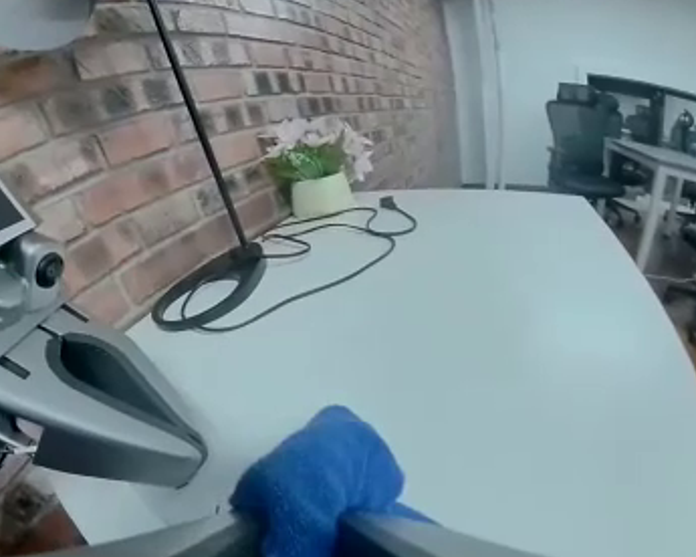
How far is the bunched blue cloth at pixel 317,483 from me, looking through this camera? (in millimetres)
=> 85 millimetres
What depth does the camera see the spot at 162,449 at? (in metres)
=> 0.101 metres
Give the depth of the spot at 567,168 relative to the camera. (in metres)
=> 2.192 metres
